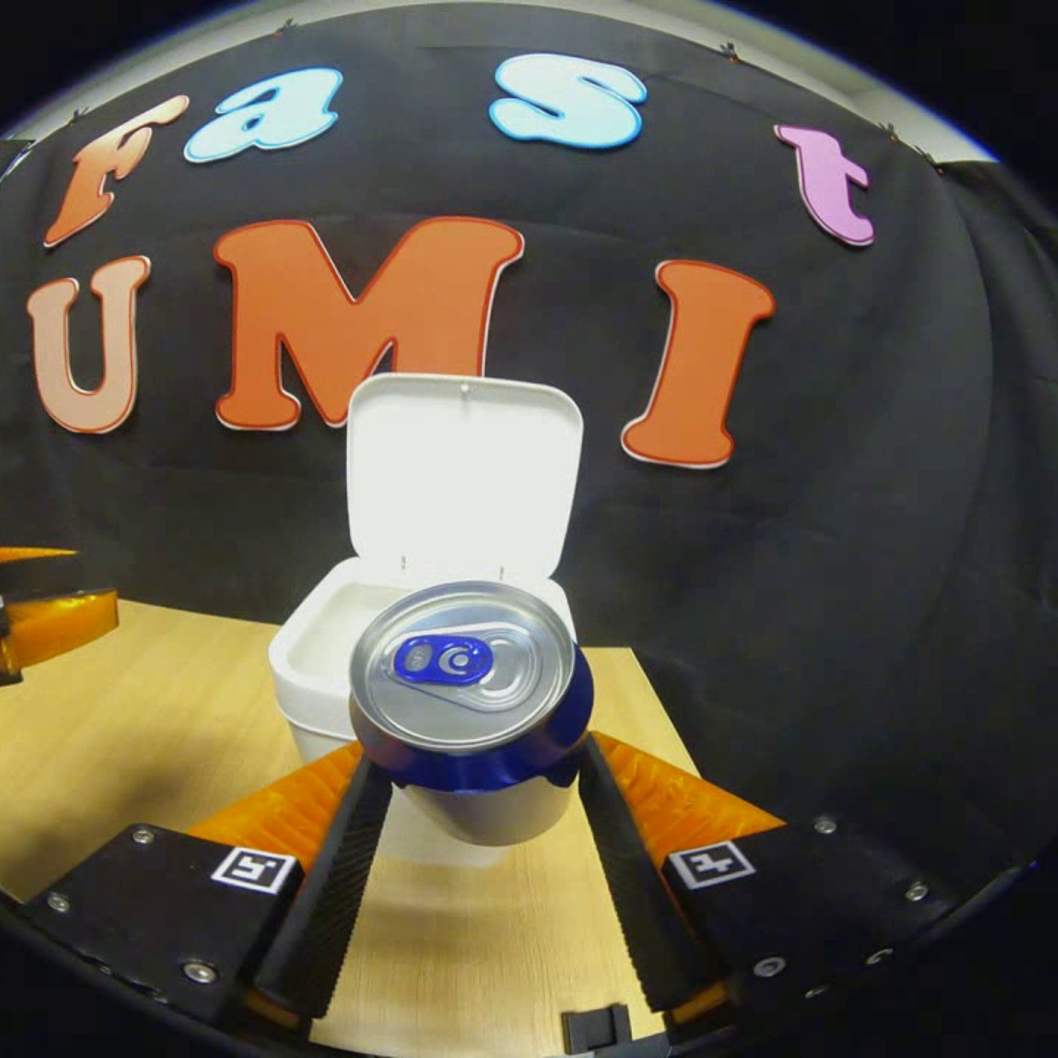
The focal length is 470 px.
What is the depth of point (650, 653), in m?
0.74
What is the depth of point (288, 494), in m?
0.57
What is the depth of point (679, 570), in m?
0.64
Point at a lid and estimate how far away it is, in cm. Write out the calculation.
Location: (462, 443)
Edges: (346, 472), (575, 483)
Span in pixels = √((575 - 346)² + (483 - 472)²) = 229 px
Real span ≈ 18.5 cm
Distance = focal length · real span / span in pixels = 470 · 18.5 / 229 = 38.0 cm
